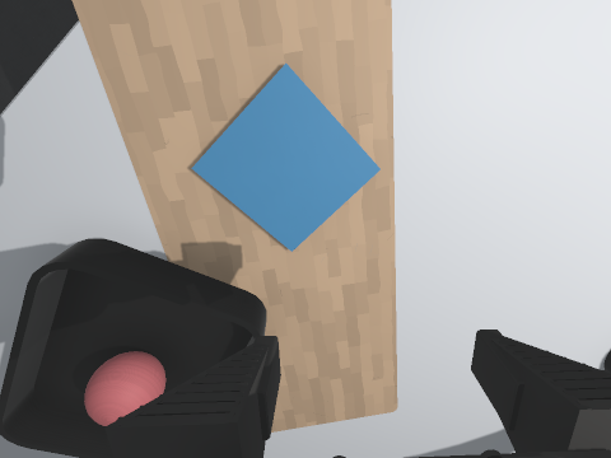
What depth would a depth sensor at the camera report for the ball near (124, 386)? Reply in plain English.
The camera is 28.4 cm from the ball near (124, 386).

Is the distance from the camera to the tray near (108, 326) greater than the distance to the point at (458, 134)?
yes

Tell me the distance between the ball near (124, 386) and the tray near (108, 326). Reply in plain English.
Somewhere around 6.5 cm.

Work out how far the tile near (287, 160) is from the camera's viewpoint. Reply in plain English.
Roughly 25.2 cm.

